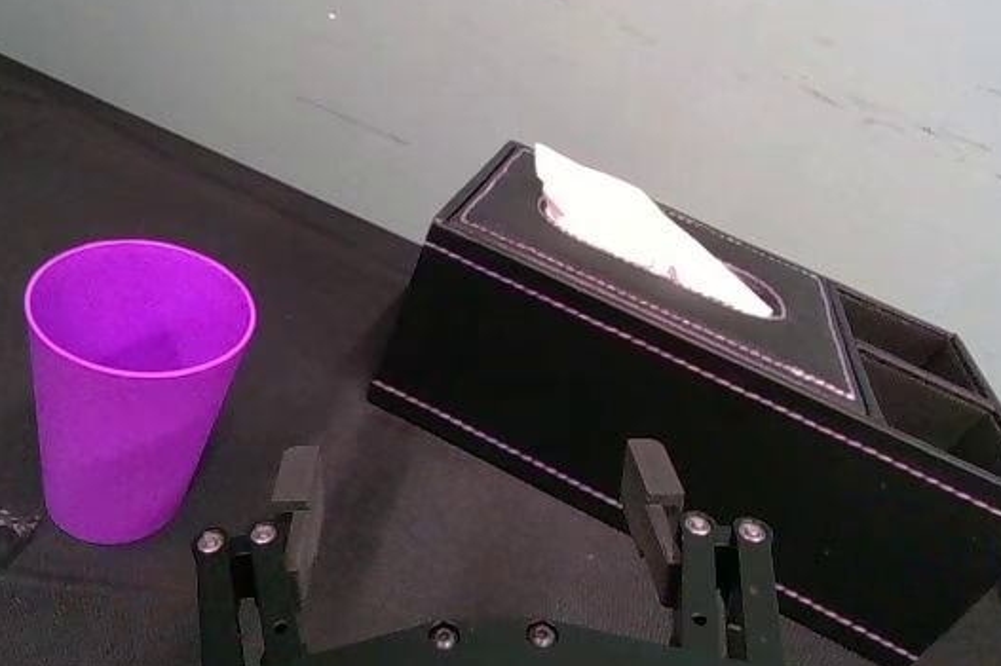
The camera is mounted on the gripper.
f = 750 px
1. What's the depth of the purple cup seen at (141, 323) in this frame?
About 10.0 inches.
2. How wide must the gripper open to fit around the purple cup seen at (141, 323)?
About 2.1 inches.
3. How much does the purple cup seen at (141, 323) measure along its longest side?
About 3.7 inches.
